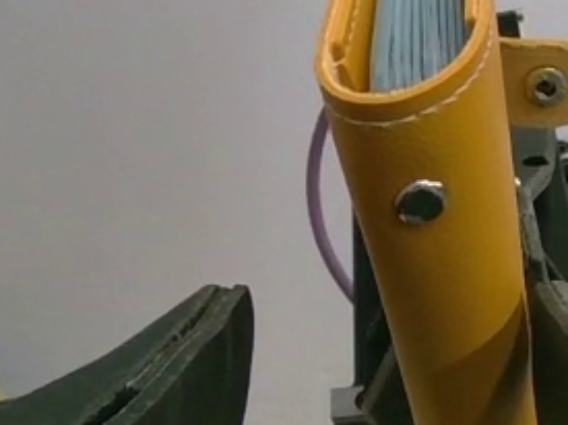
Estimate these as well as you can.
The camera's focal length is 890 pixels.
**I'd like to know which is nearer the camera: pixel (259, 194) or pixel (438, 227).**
That's pixel (438, 227).

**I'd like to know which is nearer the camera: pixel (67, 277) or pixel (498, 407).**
That's pixel (498, 407).

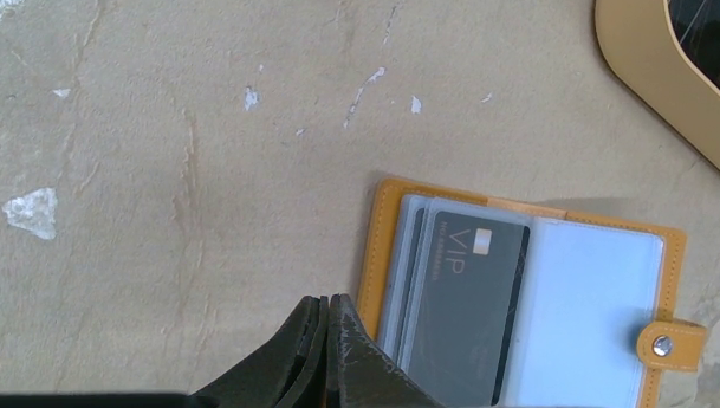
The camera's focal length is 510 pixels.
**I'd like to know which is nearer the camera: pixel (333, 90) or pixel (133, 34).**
That's pixel (133, 34).

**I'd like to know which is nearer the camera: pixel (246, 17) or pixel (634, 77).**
That's pixel (246, 17).

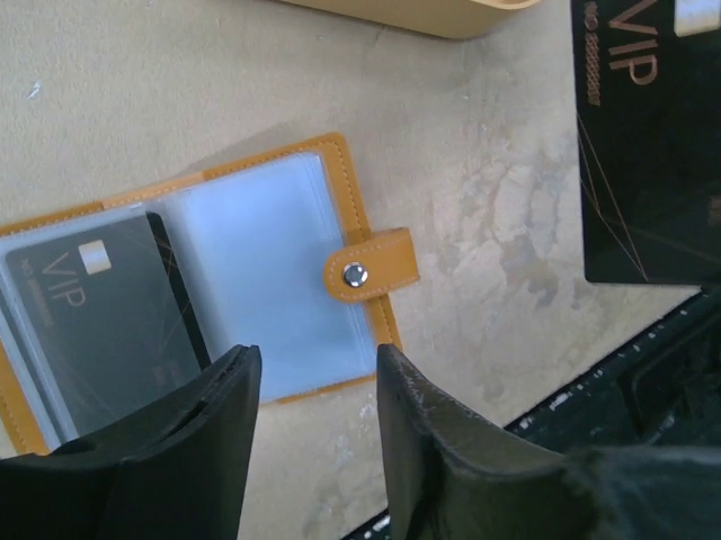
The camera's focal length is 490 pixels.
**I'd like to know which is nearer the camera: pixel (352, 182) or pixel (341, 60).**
That's pixel (352, 182).

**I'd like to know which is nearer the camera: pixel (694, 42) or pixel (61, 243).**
That's pixel (694, 42).

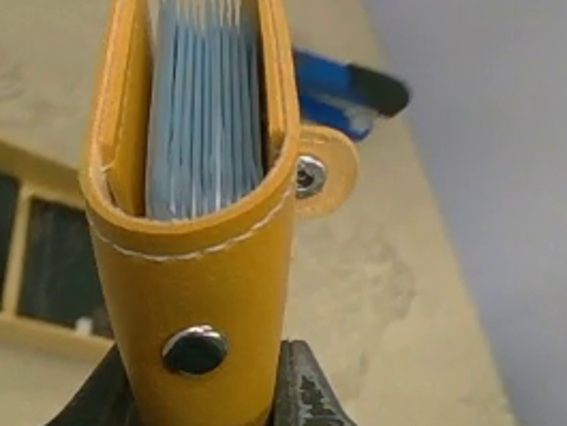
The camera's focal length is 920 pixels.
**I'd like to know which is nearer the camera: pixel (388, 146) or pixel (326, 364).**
That's pixel (326, 364).

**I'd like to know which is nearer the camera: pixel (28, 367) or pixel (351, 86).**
That's pixel (28, 367).

